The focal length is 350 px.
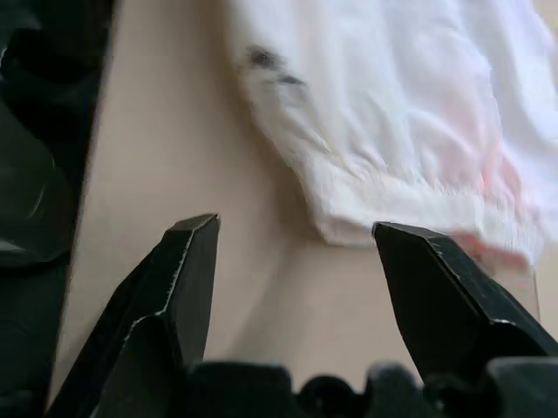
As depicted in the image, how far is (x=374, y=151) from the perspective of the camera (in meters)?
0.137

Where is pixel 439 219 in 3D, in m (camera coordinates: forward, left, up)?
(0.154, -0.074, -0.005)

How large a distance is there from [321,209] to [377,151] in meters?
0.035

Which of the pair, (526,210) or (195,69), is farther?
(526,210)

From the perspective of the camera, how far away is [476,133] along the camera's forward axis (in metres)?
0.184

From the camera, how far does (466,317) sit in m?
0.062

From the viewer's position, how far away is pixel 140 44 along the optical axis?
111 mm

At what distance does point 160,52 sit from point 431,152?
124mm

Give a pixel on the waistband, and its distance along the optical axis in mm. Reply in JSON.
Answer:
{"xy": [409, 196], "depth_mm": 145}

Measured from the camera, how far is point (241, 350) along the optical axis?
11.5cm

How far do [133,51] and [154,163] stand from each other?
37 mm

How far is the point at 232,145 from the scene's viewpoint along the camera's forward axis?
0.404ft

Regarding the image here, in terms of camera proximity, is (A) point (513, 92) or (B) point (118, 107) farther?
(A) point (513, 92)

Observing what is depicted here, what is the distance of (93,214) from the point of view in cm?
9.6

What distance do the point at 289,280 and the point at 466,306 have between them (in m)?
0.076

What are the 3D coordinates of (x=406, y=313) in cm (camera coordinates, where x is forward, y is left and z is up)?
(8.2, -3.2, -2.5)

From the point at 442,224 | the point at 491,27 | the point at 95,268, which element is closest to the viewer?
the point at 95,268

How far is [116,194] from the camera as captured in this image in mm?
100
